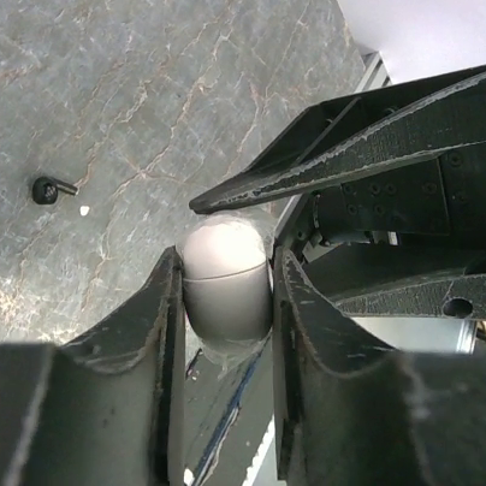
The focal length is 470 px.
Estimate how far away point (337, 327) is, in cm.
8.7
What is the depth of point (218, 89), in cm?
42.8
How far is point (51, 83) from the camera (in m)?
0.31
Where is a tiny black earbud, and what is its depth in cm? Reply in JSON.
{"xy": [46, 188], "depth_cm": 29.0}
